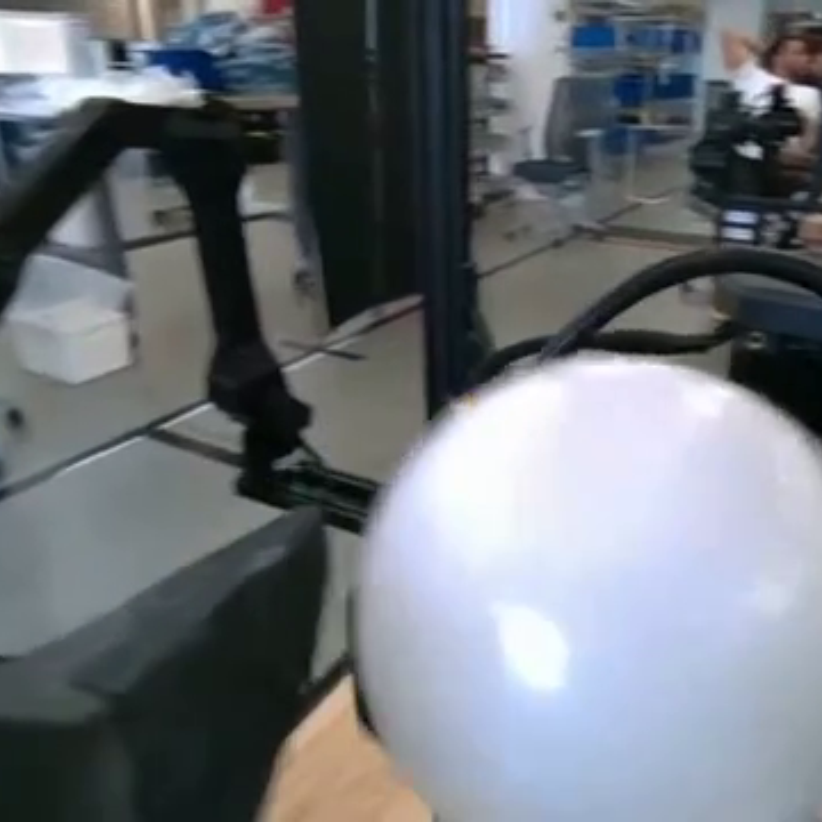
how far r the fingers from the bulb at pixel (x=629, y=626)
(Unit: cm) 3.7
